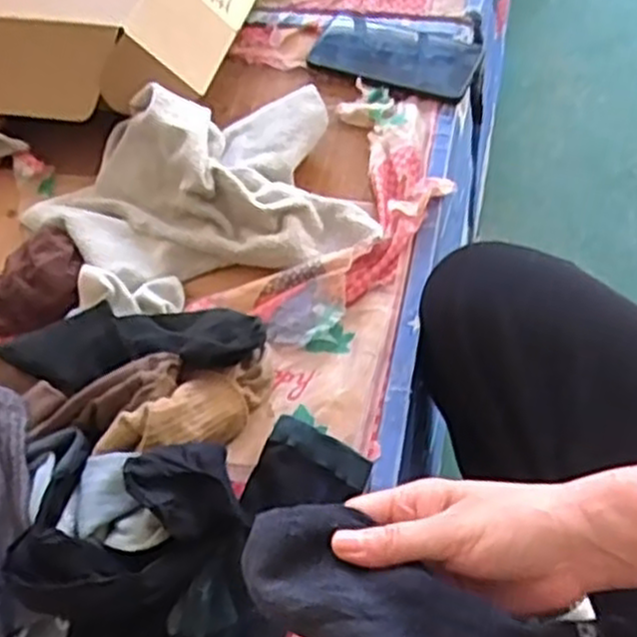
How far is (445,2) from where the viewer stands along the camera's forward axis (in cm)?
80.3

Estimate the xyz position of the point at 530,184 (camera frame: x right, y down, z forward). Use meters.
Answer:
(0.366, -0.230, 1.303)

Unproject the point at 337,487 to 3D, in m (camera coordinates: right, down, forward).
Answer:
(0.015, 0.116, 0.534)

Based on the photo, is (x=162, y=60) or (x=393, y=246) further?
(x=162, y=60)

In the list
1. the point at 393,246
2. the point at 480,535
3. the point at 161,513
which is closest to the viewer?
the point at 480,535

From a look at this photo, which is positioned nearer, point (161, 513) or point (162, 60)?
point (161, 513)

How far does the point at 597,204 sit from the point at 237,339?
36.70 inches

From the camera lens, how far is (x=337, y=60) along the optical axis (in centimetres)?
76.1

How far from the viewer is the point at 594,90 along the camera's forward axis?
1.43 meters

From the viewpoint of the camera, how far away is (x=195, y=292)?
657 mm

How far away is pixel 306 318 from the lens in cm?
60.9

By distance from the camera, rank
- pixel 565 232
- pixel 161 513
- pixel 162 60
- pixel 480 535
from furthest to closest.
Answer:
1. pixel 565 232
2. pixel 162 60
3. pixel 161 513
4. pixel 480 535

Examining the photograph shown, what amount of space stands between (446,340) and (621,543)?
231 millimetres

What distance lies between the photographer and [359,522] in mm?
388

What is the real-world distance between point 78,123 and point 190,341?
0.26 m

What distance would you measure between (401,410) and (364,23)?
1.416 feet

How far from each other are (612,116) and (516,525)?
1.24 m

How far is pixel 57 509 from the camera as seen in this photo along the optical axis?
50.2cm

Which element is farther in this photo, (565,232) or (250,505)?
(565,232)

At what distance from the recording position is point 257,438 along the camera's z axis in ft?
1.87

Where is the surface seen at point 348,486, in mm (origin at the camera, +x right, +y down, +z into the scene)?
(22, 115, 532)

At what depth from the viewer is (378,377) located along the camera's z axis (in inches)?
22.95

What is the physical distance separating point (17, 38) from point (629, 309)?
0.56 metres
